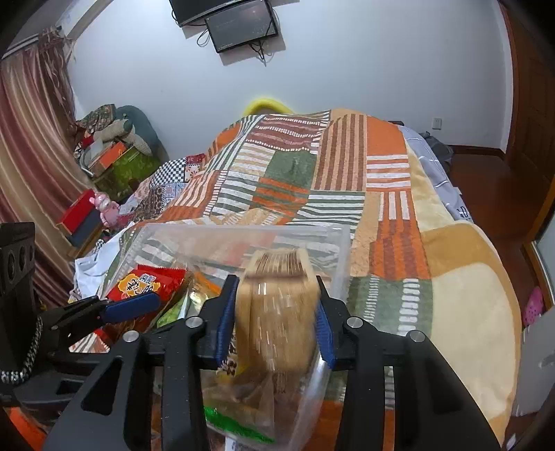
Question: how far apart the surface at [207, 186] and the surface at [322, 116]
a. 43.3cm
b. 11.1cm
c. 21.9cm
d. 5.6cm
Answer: a

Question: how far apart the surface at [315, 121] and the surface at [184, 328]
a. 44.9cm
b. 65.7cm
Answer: b

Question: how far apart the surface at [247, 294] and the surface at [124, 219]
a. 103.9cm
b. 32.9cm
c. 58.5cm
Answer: a

